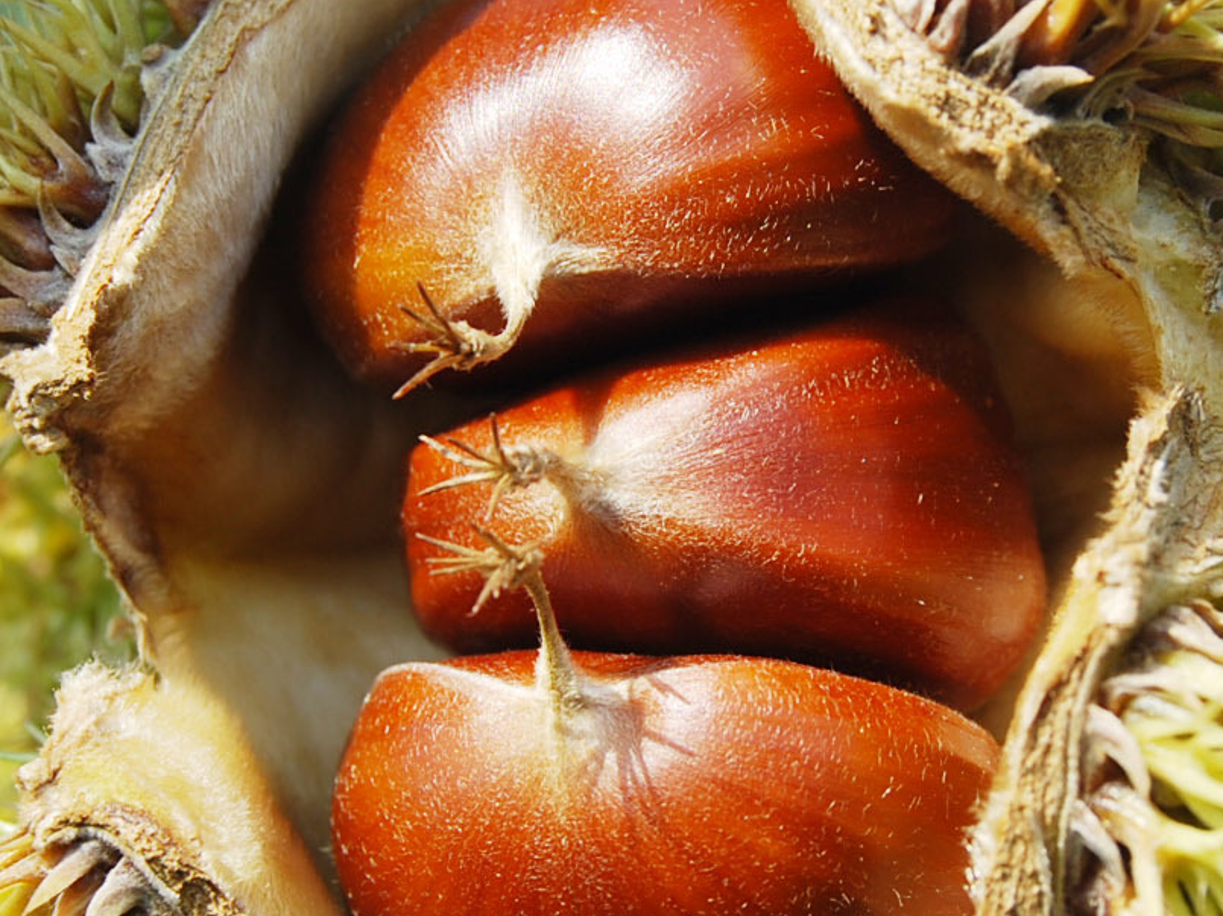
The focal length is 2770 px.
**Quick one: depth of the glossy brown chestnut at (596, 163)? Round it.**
Roughly 13 cm

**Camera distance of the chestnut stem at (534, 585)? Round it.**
Roughly 13 cm

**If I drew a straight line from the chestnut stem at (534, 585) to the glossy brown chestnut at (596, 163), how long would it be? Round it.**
Roughly 2 cm

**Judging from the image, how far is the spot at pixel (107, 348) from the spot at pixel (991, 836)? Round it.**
Roughly 5 cm

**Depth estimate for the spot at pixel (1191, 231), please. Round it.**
Roughly 13 cm

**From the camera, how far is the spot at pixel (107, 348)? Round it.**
Roughly 14 cm

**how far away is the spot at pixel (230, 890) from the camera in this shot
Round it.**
Roughly 14 cm

